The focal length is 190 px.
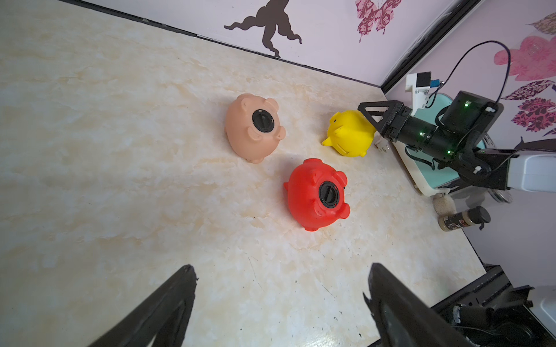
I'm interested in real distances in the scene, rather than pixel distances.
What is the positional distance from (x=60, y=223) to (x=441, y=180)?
0.80m

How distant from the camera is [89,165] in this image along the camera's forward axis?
11.57 inches

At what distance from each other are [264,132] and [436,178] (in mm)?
528

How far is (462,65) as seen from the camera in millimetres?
689

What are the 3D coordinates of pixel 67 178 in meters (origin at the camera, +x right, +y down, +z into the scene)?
(-0.303, 0.017, 0.276)

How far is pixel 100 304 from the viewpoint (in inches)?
9.21

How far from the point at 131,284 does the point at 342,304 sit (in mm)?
330

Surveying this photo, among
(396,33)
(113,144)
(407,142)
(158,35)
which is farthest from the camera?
(396,33)

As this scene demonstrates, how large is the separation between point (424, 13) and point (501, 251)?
78.3 centimetres

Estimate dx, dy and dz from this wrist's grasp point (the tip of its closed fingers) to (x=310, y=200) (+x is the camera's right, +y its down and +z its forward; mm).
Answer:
(49, 2, 221)

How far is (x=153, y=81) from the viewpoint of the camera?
405 mm

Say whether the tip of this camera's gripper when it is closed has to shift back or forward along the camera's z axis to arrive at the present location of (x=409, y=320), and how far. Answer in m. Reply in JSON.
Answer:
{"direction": "back", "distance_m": 0.029}

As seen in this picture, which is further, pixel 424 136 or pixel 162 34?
pixel 162 34

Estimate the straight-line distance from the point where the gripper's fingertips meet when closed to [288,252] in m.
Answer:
0.27

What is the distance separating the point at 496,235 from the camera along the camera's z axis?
59.4cm

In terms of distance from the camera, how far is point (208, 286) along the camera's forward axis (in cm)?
28.3

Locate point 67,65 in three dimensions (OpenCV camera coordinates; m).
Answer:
(-0.385, -0.170, 0.351)

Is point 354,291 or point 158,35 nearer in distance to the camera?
point 354,291

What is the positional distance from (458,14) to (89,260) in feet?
3.77

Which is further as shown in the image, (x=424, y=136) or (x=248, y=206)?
(x=424, y=136)

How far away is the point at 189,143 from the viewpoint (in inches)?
14.68

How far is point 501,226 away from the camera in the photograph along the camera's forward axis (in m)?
0.59

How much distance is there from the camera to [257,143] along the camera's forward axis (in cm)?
33.6

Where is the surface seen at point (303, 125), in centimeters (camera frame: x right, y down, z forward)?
(6.3, -10.2, 52.5)

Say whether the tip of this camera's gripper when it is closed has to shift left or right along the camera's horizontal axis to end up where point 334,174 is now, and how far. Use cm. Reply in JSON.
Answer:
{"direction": "right", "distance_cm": 9.7}

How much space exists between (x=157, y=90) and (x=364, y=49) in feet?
2.38

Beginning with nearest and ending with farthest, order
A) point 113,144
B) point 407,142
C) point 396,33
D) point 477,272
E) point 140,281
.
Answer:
point 140,281, point 113,144, point 407,142, point 477,272, point 396,33
